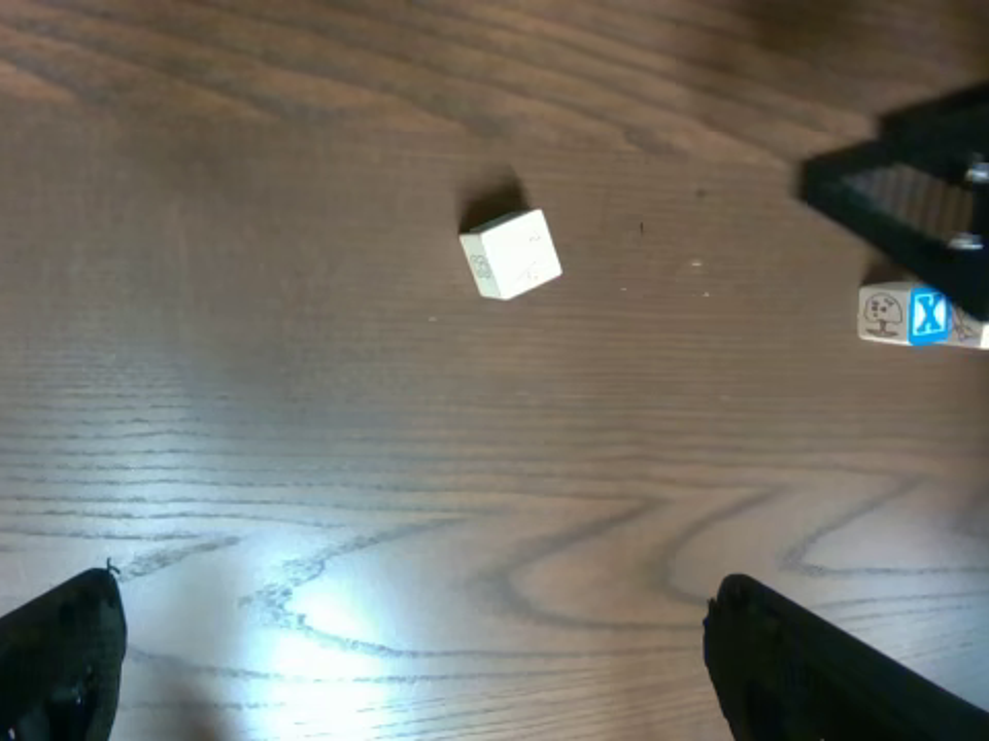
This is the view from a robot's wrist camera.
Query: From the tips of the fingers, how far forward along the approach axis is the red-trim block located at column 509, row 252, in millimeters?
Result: 205 mm.
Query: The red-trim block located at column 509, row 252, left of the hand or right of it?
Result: Right.
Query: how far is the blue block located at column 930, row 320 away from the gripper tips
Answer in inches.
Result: 15.1 in.
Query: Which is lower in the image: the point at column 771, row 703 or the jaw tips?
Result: The point at column 771, row 703.
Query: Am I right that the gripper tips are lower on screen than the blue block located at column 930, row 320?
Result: Yes.
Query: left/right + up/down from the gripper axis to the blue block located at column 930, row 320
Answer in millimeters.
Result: 274 mm to the right / 59 mm down.
